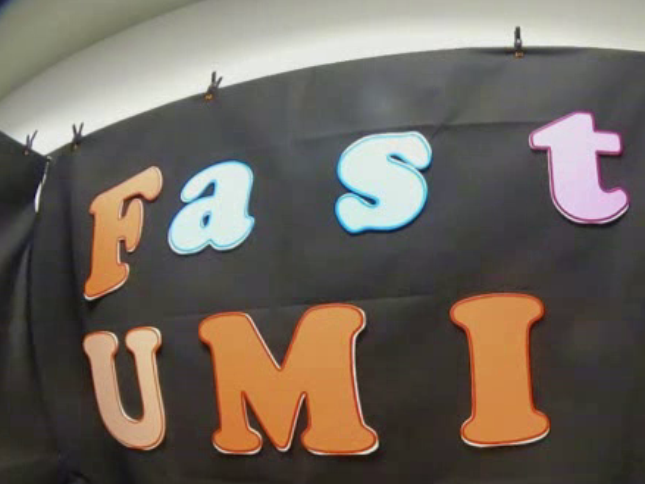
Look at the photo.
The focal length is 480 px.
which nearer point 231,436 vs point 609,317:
point 609,317
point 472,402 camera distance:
29.9 inches
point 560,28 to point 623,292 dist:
36.4 inches
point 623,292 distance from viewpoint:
28.5 inches
